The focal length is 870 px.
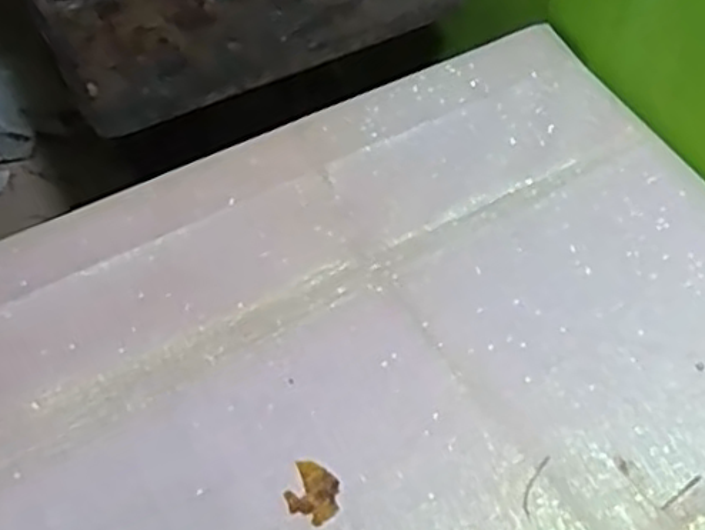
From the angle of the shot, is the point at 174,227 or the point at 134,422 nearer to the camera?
the point at 134,422

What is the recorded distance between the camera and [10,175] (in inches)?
62.44

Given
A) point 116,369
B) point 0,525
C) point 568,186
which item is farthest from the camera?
point 568,186

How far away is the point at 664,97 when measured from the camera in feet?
2.445

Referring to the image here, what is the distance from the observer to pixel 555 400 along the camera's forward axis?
62.7cm

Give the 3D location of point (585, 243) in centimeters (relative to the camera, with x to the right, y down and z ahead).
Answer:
(18.8, -1.8, 69.8)

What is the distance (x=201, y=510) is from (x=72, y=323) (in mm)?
169

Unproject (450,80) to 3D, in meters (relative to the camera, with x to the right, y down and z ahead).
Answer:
(0.088, -0.166, 0.768)

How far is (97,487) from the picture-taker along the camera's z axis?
1.918 ft

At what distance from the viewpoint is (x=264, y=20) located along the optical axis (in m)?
0.829

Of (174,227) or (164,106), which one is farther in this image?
(164,106)

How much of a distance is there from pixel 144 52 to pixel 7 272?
0.837 ft

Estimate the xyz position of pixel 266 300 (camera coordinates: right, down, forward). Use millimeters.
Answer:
(-64, 25, 664)

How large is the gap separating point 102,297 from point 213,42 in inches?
11.28

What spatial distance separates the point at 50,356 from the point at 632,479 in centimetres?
40.8

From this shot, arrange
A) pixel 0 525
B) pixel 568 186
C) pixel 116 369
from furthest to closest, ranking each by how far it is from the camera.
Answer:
pixel 568 186 → pixel 116 369 → pixel 0 525

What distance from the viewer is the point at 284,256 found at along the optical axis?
2.228 feet

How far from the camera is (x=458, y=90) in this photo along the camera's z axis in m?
0.762

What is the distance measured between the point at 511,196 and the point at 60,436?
0.381 m

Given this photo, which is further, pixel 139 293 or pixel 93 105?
pixel 93 105

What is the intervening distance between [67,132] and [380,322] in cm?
107.0

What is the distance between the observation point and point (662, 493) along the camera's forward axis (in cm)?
58.9

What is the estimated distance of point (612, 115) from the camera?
0.763 meters
